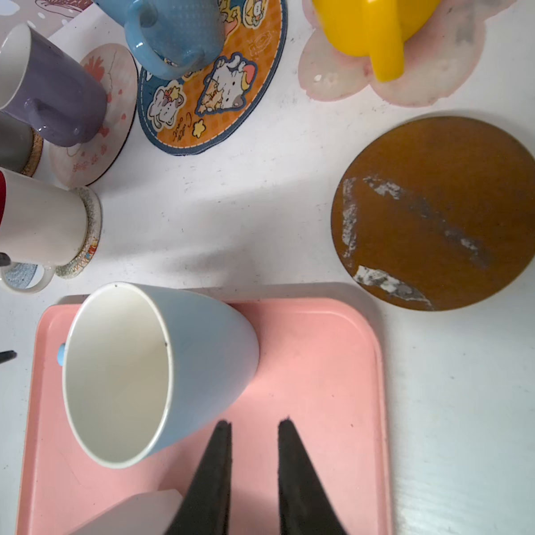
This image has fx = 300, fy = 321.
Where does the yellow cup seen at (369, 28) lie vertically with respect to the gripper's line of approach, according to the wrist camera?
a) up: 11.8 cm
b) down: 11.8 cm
a) up: 11.8 cm
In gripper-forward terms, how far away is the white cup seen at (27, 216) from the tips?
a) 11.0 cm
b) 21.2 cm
b) 21.2 cm
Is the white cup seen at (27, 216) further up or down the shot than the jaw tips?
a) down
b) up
b) up
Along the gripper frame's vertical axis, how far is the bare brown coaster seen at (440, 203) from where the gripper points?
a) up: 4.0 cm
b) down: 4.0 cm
a) up: 4.0 cm
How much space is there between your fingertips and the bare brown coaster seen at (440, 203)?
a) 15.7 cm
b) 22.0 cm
a) 15.7 cm
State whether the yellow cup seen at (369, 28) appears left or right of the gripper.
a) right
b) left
a) right
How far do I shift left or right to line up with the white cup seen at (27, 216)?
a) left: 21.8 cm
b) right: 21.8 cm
a) left: 21.8 cm
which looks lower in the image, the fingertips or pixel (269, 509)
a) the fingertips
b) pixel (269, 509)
b) pixel (269, 509)
